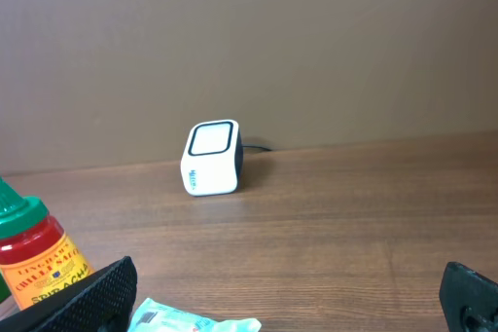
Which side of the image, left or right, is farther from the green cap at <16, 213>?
right
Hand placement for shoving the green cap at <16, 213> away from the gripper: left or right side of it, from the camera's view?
right
